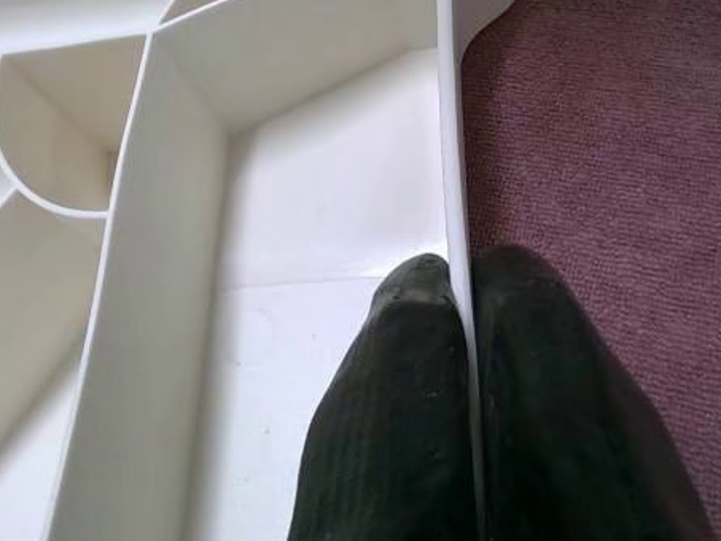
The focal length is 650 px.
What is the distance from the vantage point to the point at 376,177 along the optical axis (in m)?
0.14

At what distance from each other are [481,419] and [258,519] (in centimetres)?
6.3

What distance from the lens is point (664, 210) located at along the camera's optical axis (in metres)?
0.13

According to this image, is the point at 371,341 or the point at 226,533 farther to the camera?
the point at 226,533

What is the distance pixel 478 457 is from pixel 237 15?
104mm

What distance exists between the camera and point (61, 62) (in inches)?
5.75

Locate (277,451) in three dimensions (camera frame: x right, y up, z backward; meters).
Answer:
(-0.015, -0.033, -0.122)

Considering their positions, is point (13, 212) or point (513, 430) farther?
point (13, 212)

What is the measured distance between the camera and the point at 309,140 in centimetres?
14.8

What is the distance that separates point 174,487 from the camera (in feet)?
0.40

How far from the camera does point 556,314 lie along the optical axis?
0.225ft

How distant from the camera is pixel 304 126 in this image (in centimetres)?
15.0

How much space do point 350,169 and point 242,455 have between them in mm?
63

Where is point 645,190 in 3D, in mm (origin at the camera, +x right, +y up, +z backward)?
(60, 17, -132)

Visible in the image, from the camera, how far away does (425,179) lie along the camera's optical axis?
14.0cm

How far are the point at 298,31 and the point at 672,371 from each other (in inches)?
4.03

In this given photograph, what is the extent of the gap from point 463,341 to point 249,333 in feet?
0.23

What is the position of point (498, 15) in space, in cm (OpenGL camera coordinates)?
(3.3, 6.1, -15.0)

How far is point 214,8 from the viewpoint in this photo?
131 millimetres

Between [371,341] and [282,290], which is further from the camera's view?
[282,290]

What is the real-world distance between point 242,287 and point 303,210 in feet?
0.07
